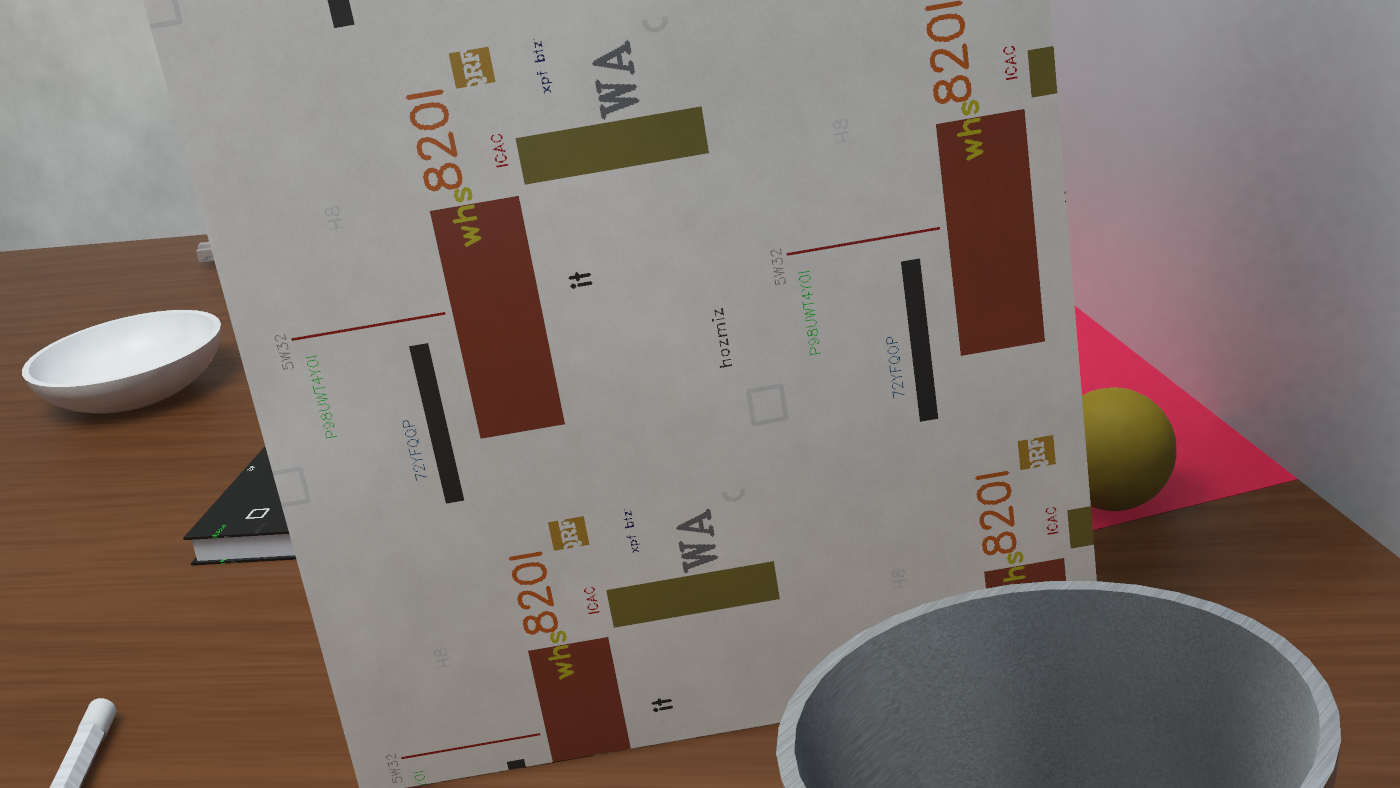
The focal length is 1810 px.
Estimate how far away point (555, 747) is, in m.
0.50
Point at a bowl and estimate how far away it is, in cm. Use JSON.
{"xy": [125, 357], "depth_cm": 86.3}
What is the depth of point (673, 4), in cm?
42.7
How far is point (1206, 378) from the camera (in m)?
0.64
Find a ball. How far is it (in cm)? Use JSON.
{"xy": [1126, 448], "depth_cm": 56.5}
